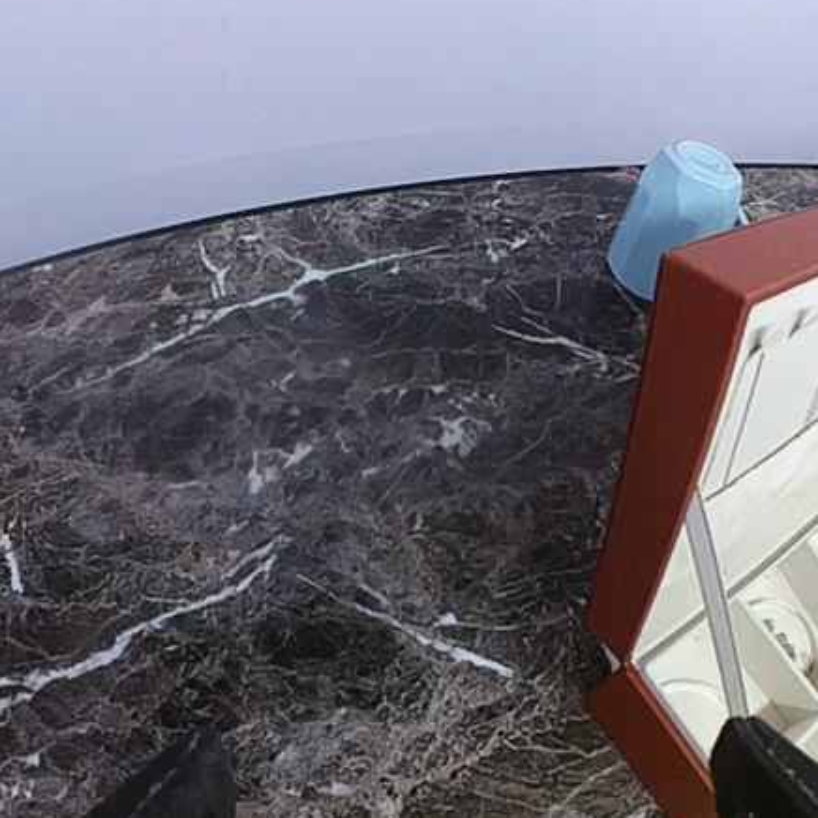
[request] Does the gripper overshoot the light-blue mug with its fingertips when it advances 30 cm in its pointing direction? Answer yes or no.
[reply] no
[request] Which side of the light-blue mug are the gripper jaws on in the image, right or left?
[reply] left
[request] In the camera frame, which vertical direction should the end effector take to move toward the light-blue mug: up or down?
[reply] up
